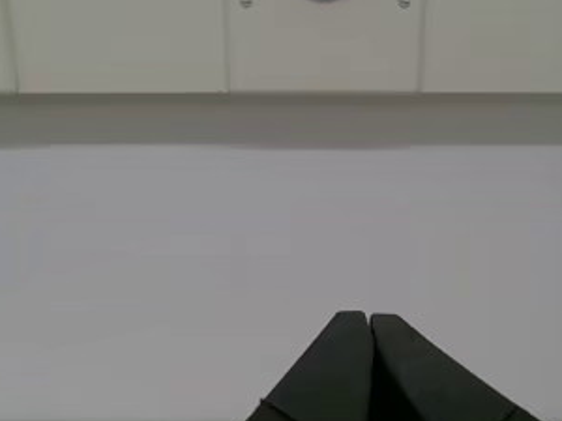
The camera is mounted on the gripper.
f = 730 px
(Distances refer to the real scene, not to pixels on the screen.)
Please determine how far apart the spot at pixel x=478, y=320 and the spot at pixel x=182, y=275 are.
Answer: Approximately 25.2 centimetres
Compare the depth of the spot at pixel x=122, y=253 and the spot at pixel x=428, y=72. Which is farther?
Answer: The spot at pixel x=122, y=253
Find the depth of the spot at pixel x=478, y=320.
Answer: Approximately 61.5 centimetres
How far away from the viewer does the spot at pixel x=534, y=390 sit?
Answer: Approximately 63.8 centimetres
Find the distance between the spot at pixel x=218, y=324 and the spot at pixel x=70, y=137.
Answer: Approximately 19.7 centimetres
